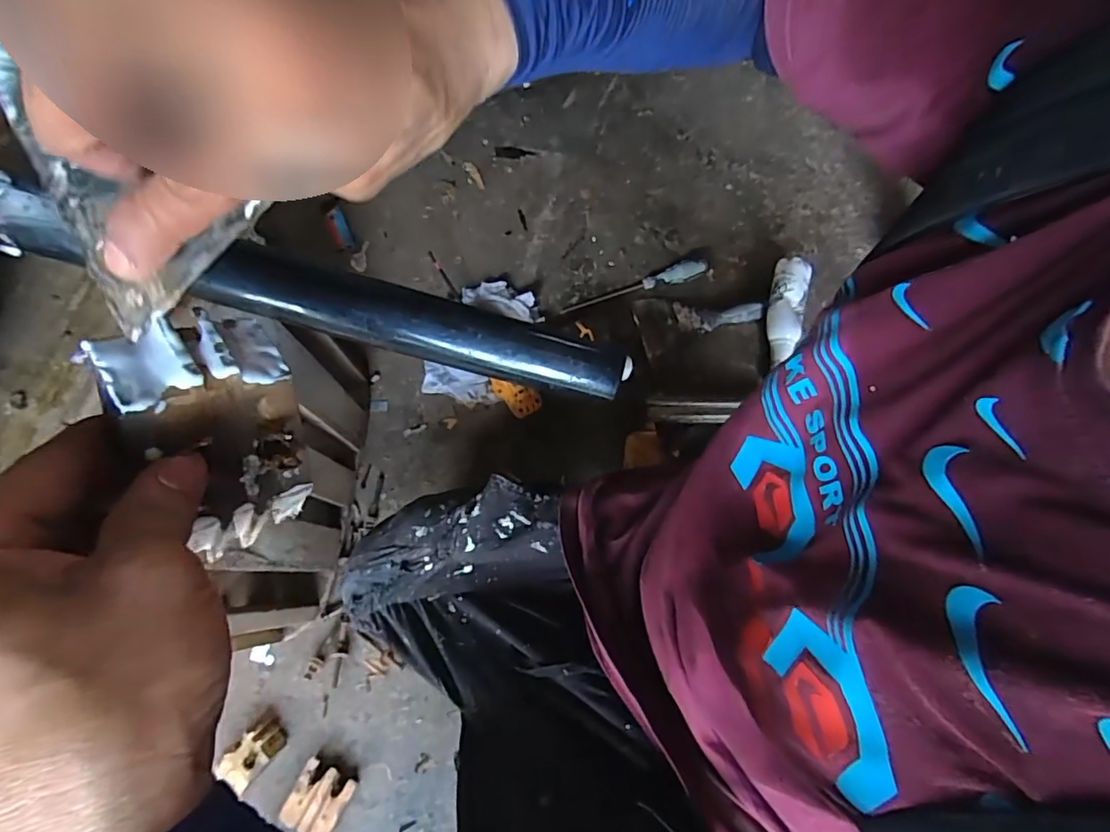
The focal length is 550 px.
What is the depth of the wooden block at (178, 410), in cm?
23.1
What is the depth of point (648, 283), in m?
0.892
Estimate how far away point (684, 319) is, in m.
0.887
